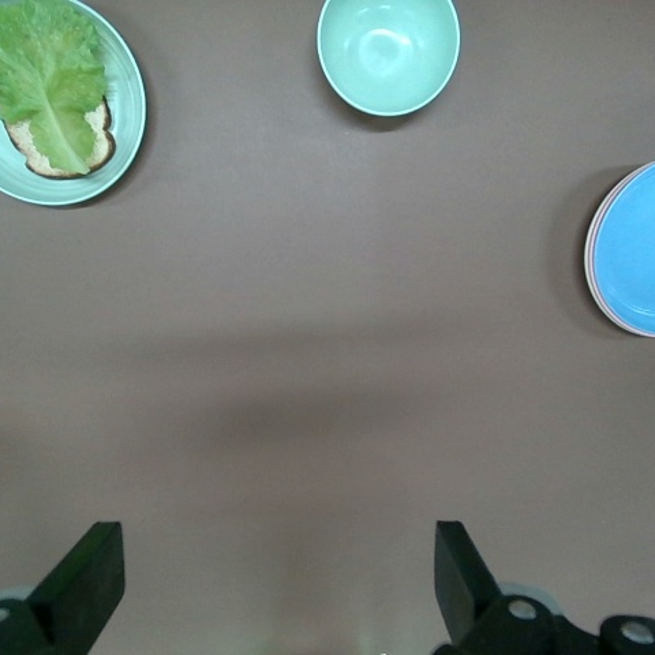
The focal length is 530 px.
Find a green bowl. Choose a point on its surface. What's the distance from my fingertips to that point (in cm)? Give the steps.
Where the fingertips would meet: at (280, 533), depth: about 16.4 cm
Green bowl: at (386, 51), depth: about 52.9 cm
Forward = object depth - fingertip depth = 52.9 - 16.4 = 36.5 cm
Right of the fingertips: about 8.4 cm
Down from the fingertips: about -34.6 cm
Straight-line distance = sqrt(forward^2 + right^2 + down^2) = sqrt(36.5^2 + 8.4^2 + (-34.6)^2) = 51.0 cm
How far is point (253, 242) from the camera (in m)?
0.58
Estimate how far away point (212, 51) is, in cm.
53.5
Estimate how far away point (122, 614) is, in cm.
66.8
